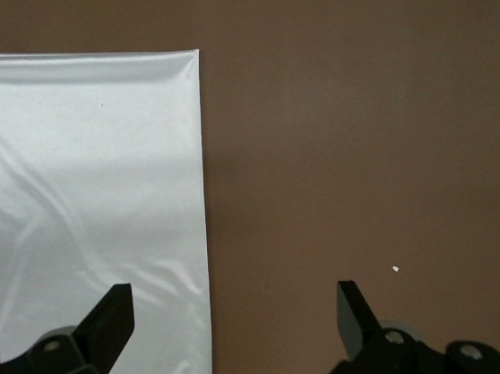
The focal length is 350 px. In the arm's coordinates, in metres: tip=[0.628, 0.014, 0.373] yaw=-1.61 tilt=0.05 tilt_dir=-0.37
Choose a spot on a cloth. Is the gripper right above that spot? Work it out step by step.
Cloth: at (87, 174)
Where the gripper would land: (246, 182)
Offset right in the image ≈ -0.245 m
Offset up in the image ≈ 0.016 m
Image right, in the arm's axes = (cos(yaw), sin(yaw)) = (cos(-1.61), sin(-1.61)) = (-0.039, -0.999)
Image up, in the arm's axes = (-sin(yaw), cos(yaw)) = (0.999, -0.039)
Move = offset right × image right + offset up × image up = -0.245 × (-0.039, -0.999) + 0.016 × (0.999, -0.039) = (0.026, 0.244) m
New position = tip + move = (0.628, 0.014) + (0.026, 0.244) = (0.654, 0.258) m
Distance to move = √(0.026² + 0.244²) = 0.245 m
Lined up (within 0.02 m)? 0.245 ≥ 0.02, so no
